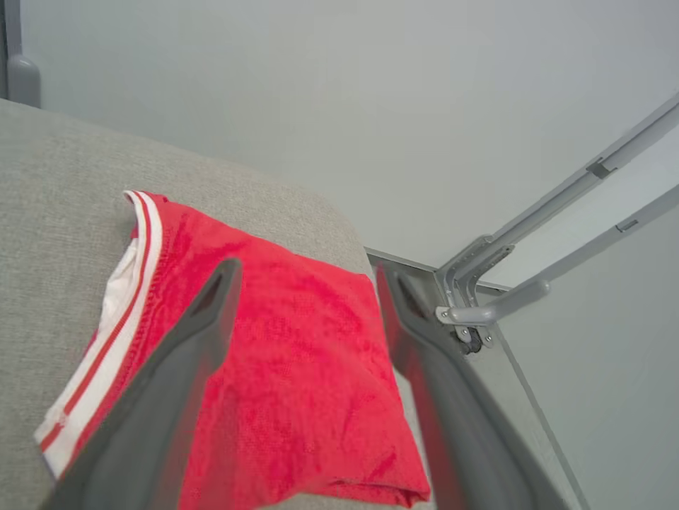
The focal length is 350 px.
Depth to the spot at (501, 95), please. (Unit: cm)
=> 60.8 centimetres
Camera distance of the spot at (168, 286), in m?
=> 0.183 metres
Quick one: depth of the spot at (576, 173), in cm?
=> 78.8 centimetres
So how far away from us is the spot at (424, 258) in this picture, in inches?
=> 38.6 inches
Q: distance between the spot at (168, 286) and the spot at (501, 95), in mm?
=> 634 millimetres
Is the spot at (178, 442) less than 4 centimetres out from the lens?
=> Nope
